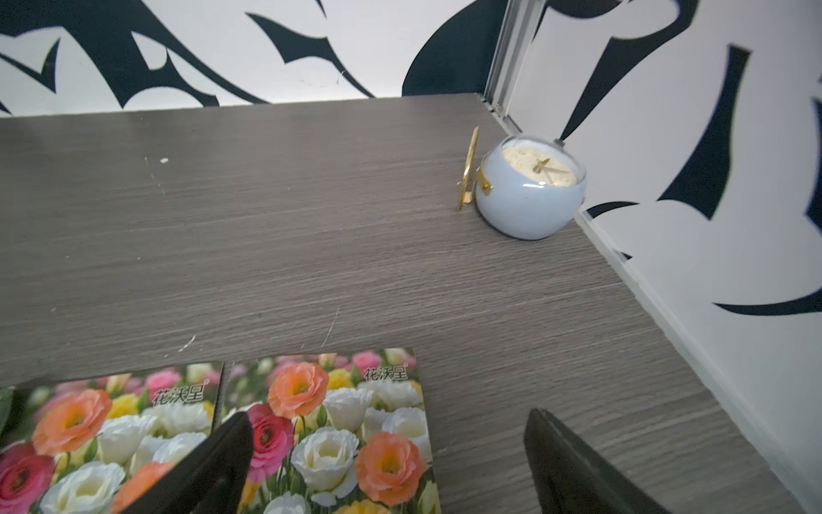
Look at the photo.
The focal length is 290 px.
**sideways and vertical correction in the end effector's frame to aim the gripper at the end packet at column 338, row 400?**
Go 3.5 cm left and 5.6 cm down.

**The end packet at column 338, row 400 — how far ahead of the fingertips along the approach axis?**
Close to 5.4 cm.

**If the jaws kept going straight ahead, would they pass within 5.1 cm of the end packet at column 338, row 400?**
No

